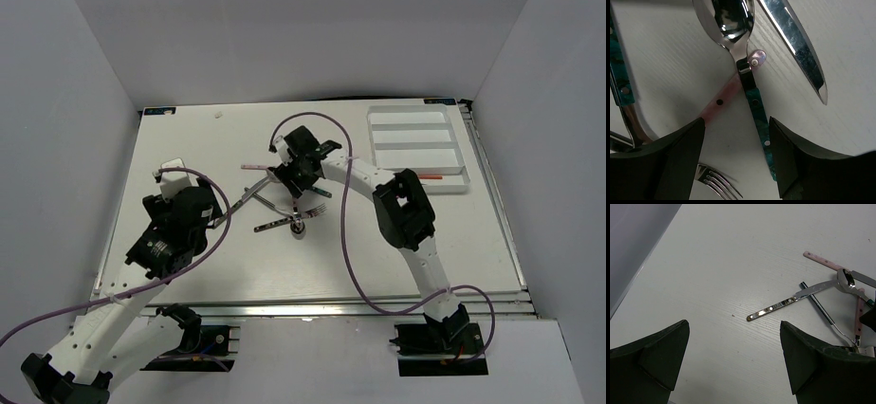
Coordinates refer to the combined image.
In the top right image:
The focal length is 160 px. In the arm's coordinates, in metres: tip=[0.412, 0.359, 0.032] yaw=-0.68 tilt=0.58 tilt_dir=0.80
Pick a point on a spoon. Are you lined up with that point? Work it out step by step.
Spoon: pixel (728, 17)
Where the gripper would land: (736, 115)
Gap right in the picture ≈ -0.006 m
Gap up in the picture ≈ 0.087 m
Picture right, in the arm's axes = (cos(yaw), sin(yaw)) = (cos(-0.68), sin(-0.68)) = (0.778, -0.629)
Picture up, in the arm's axes = (-sin(yaw), cos(yaw)) = (0.629, 0.778)
Move = gap right × picture right + gap up × picture up = -0.006 × (0.778, -0.629) + 0.087 × (0.629, 0.778) = (0.050, 0.071) m
Goal = tip + move = (0.412, 0.359) + (0.050, 0.071) = (0.462, 0.430) m
Distance to move = √(0.050² + 0.071²) = 0.087 m
Lined up (within 0.02 m)? 0.087 ≥ 0.02, so no
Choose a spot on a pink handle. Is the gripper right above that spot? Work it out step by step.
Pink handle: pixel (723, 97)
Where the gripper would land: (736, 115)
Gap right in the picture ≈ -0.012 m
Gap up in the picture ≈ 0.020 m
Picture right, in the arm's axes = (cos(yaw), sin(yaw)) = (cos(-0.68), sin(-0.68)) = (0.778, -0.629)
Picture up, in the arm's axes = (-sin(yaw), cos(yaw)) = (0.629, 0.778)
Move = gap right × picture right + gap up × picture up = -0.012 × (0.778, -0.629) + 0.020 × (0.629, 0.778) = (0.003, 0.023) m
Goal = tip + move = (0.412, 0.359) + (0.003, 0.023) = (0.415, 0.382) m
Distance to move = √(0.003² + 0.023²) = 0.023 m
Lined up (within 0.02 m)? 0.023 ≥ 0.02, so no
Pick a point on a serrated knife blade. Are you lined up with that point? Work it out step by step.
Serrated knife blade: pixel (797, 41)
Where the gripper would land: (736, 115)
Gap right in the picture ≈ 0.052 m
Gap up in the picture ≈ 0.069 m
Picture right, in the arm's axes = (cos(yaw), sin(yaw)) = (cos(-0.68), sin(-0.68)) = (0.778, -0.629)
Picture up, in the arm's axes = (-sin(yaw), cos(yaw)) = (0.629, 0.778)
Move = gap right × picture right + gap up × picture up = 0.052 × (0.778, -0.629) + 0.069 × (0.629, 0.778) = (0.084, 0.021) m
Goal = tip + move = (0.412, 0.359) + (0.084, 0.021) = (0.496, 0.380) m
Distance to move = √(0.084² + 0.021²) = 0.087 m
Lined up (within 0.02 m)? 0.087 ≥ 0.02, so no
